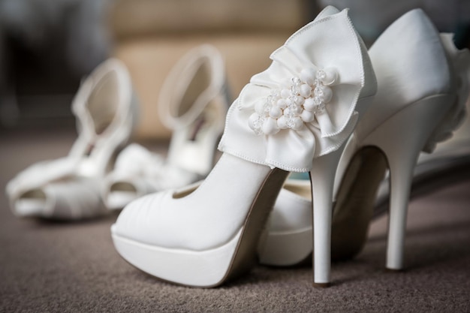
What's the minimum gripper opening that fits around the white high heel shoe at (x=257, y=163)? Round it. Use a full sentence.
To grasp the white high heel shoe at (x=257, y=163), the gripper must open about 0.09 m.
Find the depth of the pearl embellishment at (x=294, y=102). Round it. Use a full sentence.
From the lens, the pearl embellishment at (x=294, y=102) is about 0.50 m away.
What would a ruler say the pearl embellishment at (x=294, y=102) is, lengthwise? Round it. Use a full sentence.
Judging from the image, the pearl embellishment at (x=294, y=102) is about 0.06 m long.
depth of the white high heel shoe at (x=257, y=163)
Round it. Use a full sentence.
From the viewpoint of this photo, the white high heel shoe at (x=257, y=163) is 0.52 m away.
